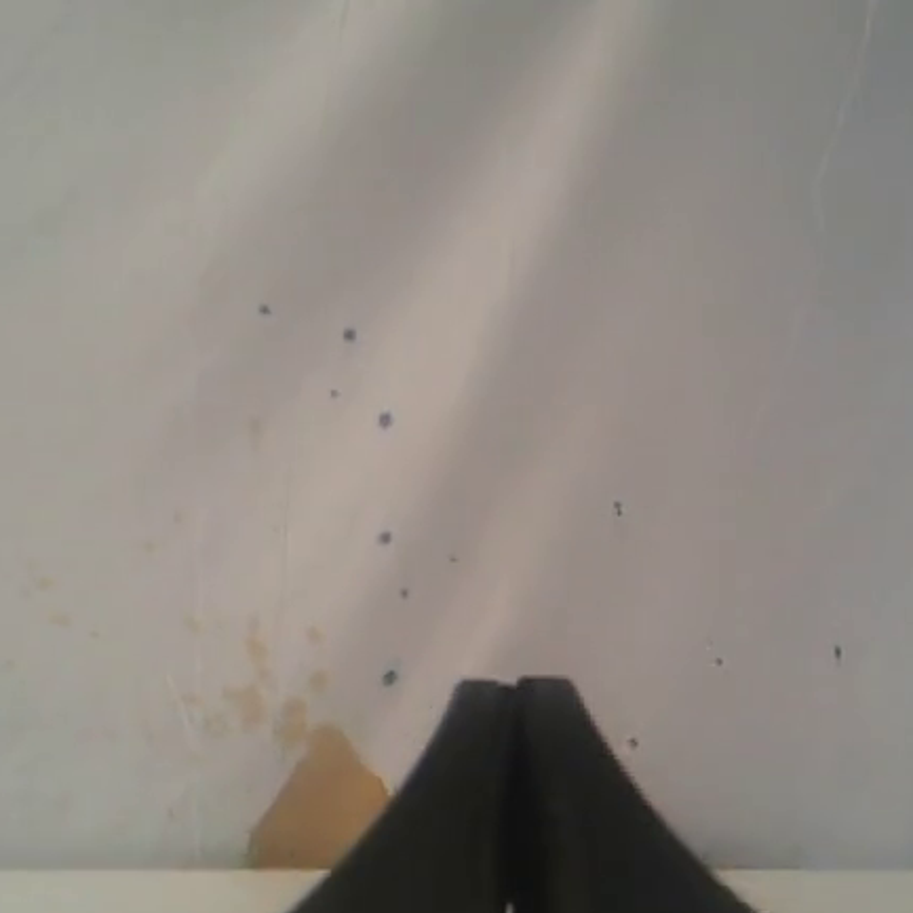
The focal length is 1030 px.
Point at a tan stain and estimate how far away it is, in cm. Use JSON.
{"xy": [321, 802], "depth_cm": 71.5}
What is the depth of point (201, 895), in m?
0.675
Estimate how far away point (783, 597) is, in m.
0.731
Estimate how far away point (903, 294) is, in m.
0.693
